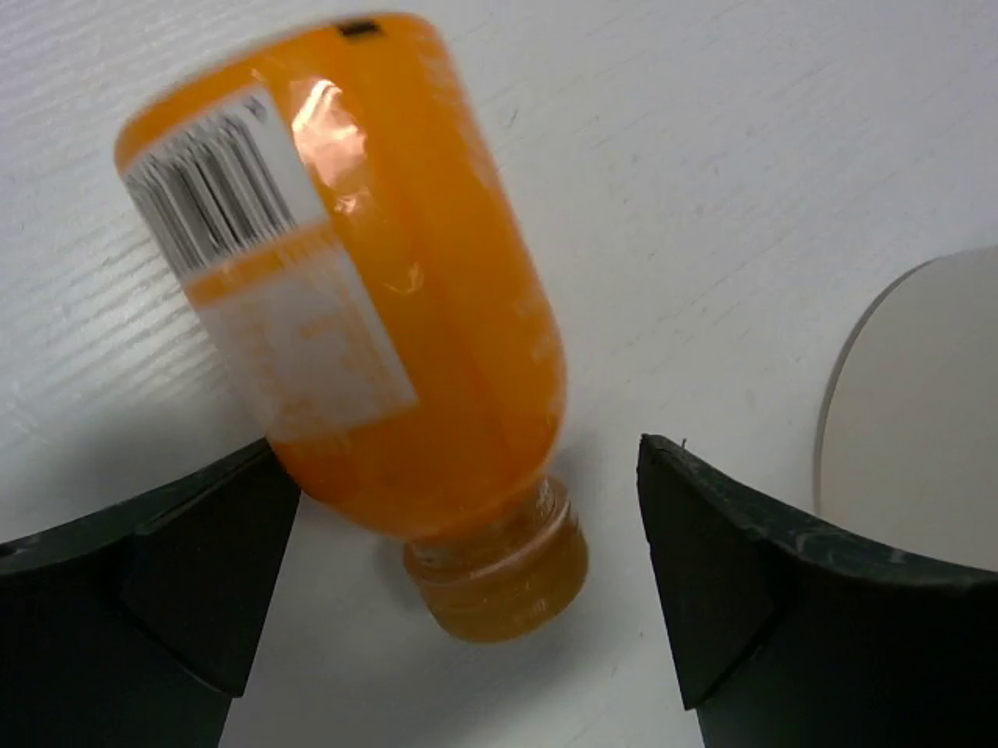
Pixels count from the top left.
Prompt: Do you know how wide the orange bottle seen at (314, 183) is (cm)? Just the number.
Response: 5.5

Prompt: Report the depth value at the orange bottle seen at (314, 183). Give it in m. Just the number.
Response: 0.087

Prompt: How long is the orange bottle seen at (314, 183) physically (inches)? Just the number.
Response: 4.7

